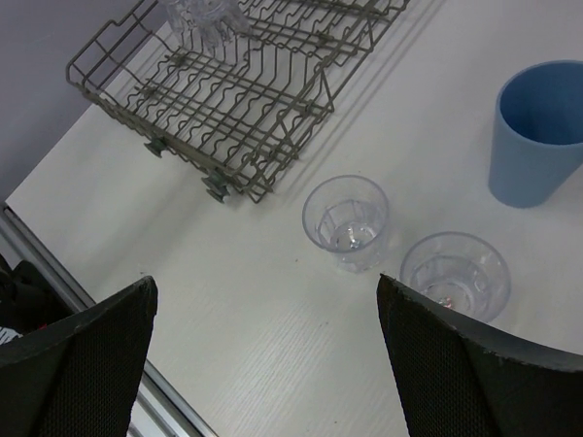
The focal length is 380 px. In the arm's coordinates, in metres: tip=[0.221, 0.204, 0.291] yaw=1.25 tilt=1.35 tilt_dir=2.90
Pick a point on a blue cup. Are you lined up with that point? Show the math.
Blue cup: at (538, 120)
Going straight down, the gripper lands at: (355, 370)
Error right in the image ≈ 0.204 m
Error up in the image ≈ 0.208 m
Image right, in the arm's axes = (cos(yaw), sin(yaw)) = (cos(1.25), sin(1.25)) = (0.315, 0.949)
Image up, in the arm's axes = (-sin(yaw), cos(yaw)) = (-0.949, 0.315)
Move = error right × image right + error up × image up = 0.204 × (0.315, 0.949) + 0.208 × (-0.949, 0.315) = (-0.133, 0.259) m
Target = tip + move = (0.221, 0.204) + (-0.133, 0.259) = (0.088, 0.463) m
Distance to move = √((-0.133)² + 0.259²) = 0.291 m
Lined up (within 0.02 m)? 0.291 ≥ 0.02, so no
